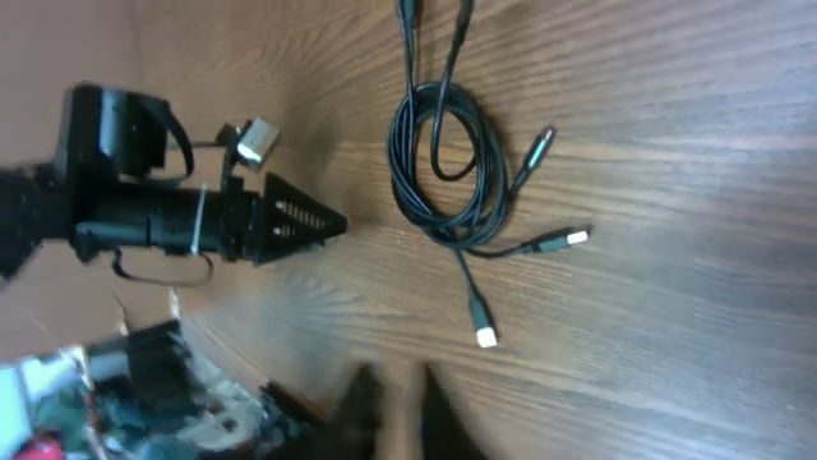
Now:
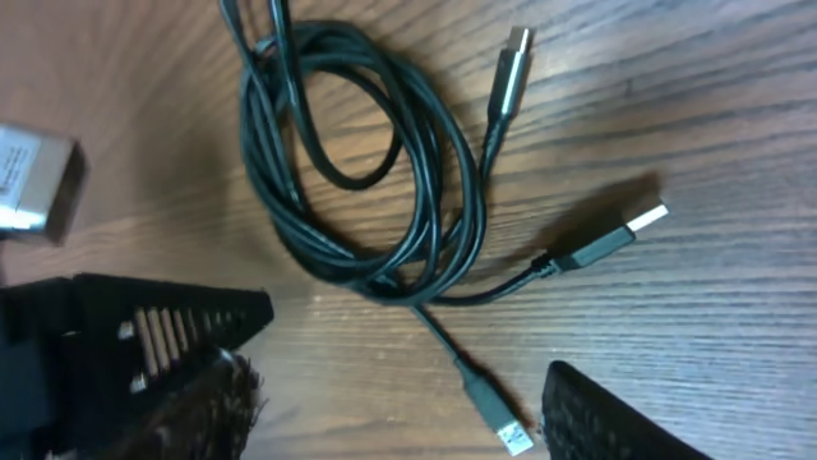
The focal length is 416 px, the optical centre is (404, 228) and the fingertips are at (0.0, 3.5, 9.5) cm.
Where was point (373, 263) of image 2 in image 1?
[440, 220]
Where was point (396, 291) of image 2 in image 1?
[448, 239]
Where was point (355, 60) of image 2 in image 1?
[466, 115]
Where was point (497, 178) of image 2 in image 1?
[519, 196]
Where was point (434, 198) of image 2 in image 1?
[482, 197]
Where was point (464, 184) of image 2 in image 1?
[498, 195]
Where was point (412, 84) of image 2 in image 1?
[489, 137]
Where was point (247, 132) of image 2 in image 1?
[396, 128]
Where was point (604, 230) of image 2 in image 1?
[557, 237]
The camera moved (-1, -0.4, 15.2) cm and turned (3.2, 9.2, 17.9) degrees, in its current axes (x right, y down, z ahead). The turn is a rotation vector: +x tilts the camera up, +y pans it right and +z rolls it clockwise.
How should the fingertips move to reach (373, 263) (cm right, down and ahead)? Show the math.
Match in image 1: (440, 220)
Lens distortion: small
Without the rotation = (440, 220) rotated by (-3.2, -9.2, -17.9) degrees = (374, 243)
Parallax in y = 243 - 263 = -20 px
Pixels from centre = 243 - 228 = 15 px
Depth = (focal length · move down - pixels from centre · move ahead) / parallax = (416 · (-0.4) - 15 · 15.2) / (-20) = (-166.4 - 228) / (-20) = -394.4 / (-20) = 19.7 cm
Right of the camera = (x - centre x) · depth / focal length = (373 - 404) · 19.7 / 416 = -1.5 cm
Down from the camera = (y - centre y) · depth / focal length = (263 - 228) · 19.7 / 416 = 1.7 cm
Offset = (right, down, depth) - fingertips = (-1.5, 1.7, 19.7) - (0.0, 3.5, 9.5) = (-1.5, -1.8, 10.2) cm
Between the fingers? no
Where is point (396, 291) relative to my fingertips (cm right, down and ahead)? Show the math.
Match in image 1: (448, 239)
Lens distortion: small
Without the rotation = (448, 239) rotated by (-3.2, -9.2, -17.9) degrees = (387, 258)
Parallax in y = 258 - 291 = -33 px
Pixels from centre = 258 - 228 = 30 px
Depth = (focal length · move down - pixels from centre · move ahead) / parallax = (416 · (-0.4) - 30 · 15.2) / (-33) = (-166.4 - 456) / (-33) = -622.4 / (-33) = 18.9 cm
Right of the camera = (x - centre x) · depth / focal length = (396 - 404) · 18.9 / 416 = -0.4 cm
Down from the camera = (y - centre y) · depth / focal length = (291 - 228) · 18.9 / 416 = 2.9 cm
Offset = (right, down, depth) - fingertips = (-0.4, 2.9, 18.9) - (0.0, 3.5, 9.5) = (-0.4, -0.6, 9.4) cm
Between the fingers? no
